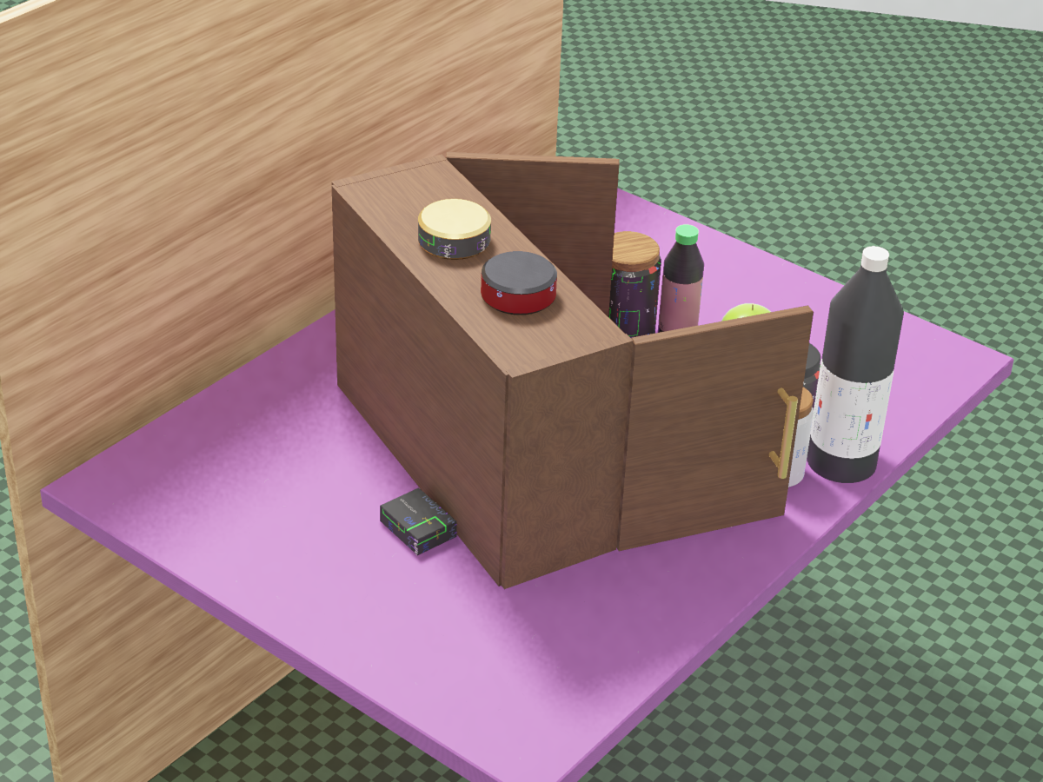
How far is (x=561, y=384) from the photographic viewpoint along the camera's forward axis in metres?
2.15

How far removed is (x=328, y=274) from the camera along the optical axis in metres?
2.75

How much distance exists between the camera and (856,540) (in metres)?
3.38

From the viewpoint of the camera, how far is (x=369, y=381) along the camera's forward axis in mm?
2485

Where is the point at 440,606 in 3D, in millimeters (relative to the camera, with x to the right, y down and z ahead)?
(-93, 247, 2264)

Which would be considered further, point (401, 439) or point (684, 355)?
point (401, 439)

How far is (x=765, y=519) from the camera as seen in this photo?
94.56 inches

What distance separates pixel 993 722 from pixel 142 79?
1634mm

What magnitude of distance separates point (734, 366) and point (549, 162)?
1.345 feet

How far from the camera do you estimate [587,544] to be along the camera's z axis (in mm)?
2322

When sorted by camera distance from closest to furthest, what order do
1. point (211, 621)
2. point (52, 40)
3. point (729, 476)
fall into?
1. point (52, 40)
2. point (729, 476)
3. point (211, 621)

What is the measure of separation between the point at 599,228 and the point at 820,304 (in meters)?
0.41

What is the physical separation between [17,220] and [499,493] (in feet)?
2.06

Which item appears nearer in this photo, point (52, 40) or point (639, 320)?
point (52, 40)

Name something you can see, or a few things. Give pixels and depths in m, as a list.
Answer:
- bottle (681, 282): 2.635 m

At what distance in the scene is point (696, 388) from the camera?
2.24 meters

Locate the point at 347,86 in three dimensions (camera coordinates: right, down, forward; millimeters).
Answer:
(-230, -402, 2616)

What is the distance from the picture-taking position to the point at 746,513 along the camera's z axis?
93.89 inches
